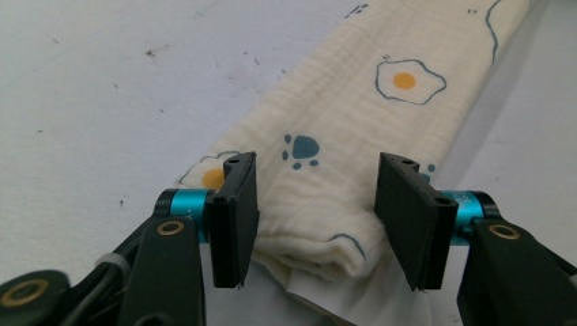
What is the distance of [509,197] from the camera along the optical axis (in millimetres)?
119

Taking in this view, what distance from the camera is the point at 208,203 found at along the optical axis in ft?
0.22

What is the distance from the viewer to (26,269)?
103 mm

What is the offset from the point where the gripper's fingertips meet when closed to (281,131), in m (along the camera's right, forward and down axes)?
(-0.013, 0.003, -0.019)

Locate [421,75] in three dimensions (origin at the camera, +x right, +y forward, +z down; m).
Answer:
(0.064, 0.141, -0.042)

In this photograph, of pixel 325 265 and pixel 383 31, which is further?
pixel 383 31

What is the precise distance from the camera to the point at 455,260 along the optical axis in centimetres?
9.1

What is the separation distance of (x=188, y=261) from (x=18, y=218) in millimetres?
102

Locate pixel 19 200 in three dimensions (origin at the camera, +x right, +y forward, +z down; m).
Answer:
(-0.107, 0.116, 0.015)

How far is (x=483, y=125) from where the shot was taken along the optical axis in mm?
139

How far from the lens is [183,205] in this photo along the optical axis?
0.07m

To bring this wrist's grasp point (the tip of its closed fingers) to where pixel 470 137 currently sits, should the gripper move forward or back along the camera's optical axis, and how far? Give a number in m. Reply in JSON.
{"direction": "forward", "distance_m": 0.021}

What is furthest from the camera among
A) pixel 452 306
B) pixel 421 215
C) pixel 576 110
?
pixel 576 110

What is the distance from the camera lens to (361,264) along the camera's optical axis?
0.265 feet

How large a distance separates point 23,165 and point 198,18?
12.1cm

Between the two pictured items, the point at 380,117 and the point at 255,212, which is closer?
the point at 255,212

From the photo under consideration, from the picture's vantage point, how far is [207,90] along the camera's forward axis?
5.89 inches

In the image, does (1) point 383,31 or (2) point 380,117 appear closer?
(2) point 380,117

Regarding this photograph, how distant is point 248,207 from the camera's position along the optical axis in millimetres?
80

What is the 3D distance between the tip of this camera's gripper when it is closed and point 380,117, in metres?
0.04

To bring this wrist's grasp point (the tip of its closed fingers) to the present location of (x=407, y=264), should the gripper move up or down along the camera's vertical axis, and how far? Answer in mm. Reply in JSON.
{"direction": "down", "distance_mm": 20}

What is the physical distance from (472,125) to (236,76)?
11.8cm

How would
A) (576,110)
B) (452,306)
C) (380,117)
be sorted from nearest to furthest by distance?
(452,306) → (380,117) → (576,110)

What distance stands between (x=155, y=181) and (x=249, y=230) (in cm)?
6.1

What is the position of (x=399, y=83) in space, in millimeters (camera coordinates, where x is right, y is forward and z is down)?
(52, 137, -37)

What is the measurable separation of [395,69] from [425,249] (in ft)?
0.34

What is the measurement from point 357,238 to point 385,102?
70 mm
